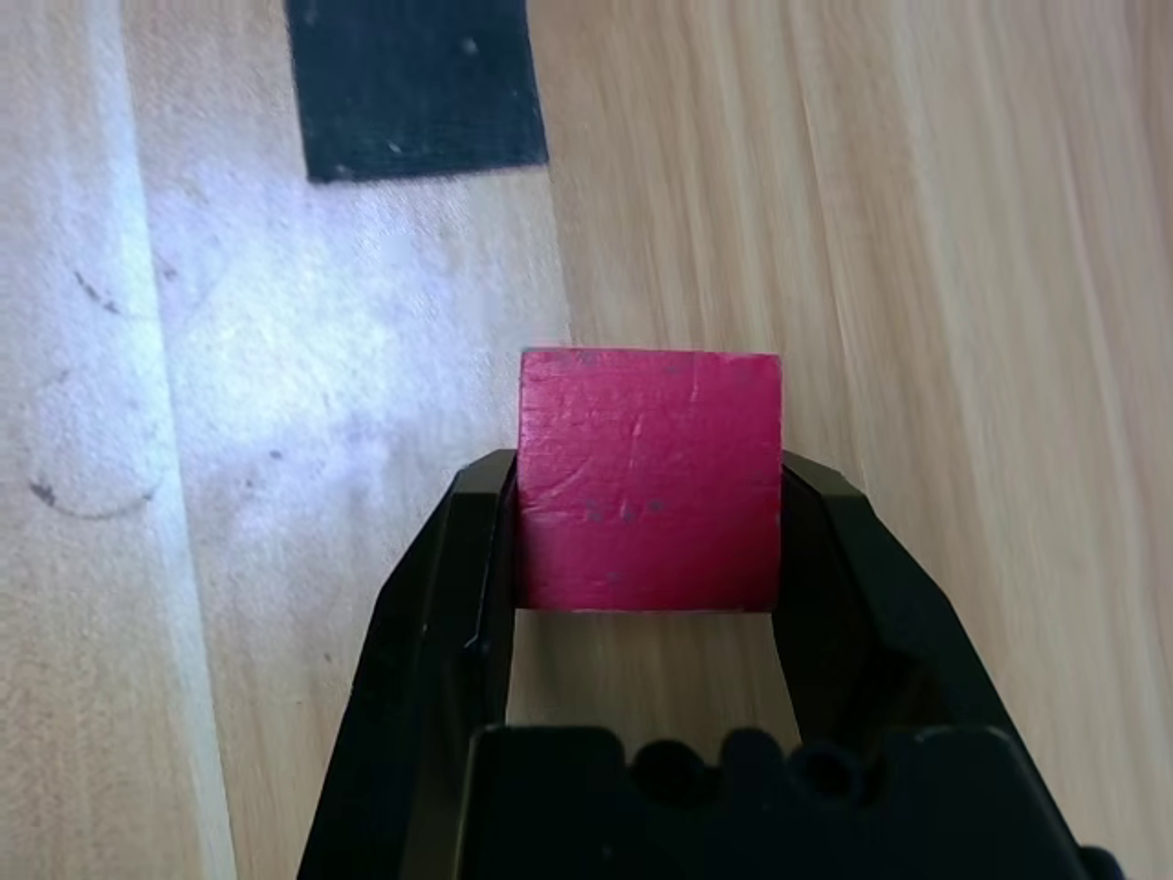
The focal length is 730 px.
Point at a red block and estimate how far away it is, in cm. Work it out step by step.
Location: (649, 477)
Edges: (506, 478), (781, 483)
Apparent size = √((781 - 506)² + (483 - 478)²) = 275 px
Actual size ≈ 4.3 cm
Depth = focal length · actual size / apparent size = 730 · 4.3 / 275 = 11.4 cm
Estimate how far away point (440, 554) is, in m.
0.094
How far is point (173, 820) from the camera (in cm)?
13.7
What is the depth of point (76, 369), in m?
0.144
